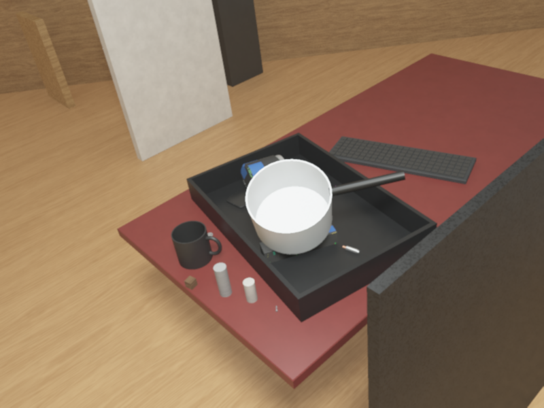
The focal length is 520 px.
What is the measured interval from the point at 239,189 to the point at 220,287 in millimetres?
441

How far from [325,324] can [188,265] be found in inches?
15.48

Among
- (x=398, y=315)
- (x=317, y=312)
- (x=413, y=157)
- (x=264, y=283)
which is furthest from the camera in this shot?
(x=413, y=157)

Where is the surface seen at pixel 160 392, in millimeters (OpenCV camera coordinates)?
(-398, 676, 1872)

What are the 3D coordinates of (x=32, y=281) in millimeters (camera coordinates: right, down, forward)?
(-1118, 363, 2437)

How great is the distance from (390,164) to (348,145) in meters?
0.180

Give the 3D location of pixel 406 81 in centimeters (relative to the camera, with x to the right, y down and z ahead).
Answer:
(52.9, -48.1, 205.9)

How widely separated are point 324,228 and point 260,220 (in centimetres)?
17.8

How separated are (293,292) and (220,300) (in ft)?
0.670

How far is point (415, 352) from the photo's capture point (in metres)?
0.807

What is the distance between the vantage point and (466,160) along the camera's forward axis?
5.080 feet

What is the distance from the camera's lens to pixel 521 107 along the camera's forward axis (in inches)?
70.49

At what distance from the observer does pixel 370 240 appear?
4.385 ft

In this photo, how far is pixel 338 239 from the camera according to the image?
1.355 m

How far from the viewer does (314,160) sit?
5.386 ft

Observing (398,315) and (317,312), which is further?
(317,312)

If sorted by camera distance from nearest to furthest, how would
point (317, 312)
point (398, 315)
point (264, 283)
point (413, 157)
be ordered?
point (398, 315), point (317, 312), point (264, 283), point (413, 157)

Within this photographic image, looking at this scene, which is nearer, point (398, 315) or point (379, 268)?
point (398, 315)

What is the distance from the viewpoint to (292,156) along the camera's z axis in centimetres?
170.2

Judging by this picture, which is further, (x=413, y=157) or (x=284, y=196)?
(x=413, y=157)

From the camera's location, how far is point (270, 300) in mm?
1216

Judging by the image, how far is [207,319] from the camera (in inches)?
83.61

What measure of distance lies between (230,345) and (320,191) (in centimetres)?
94.5
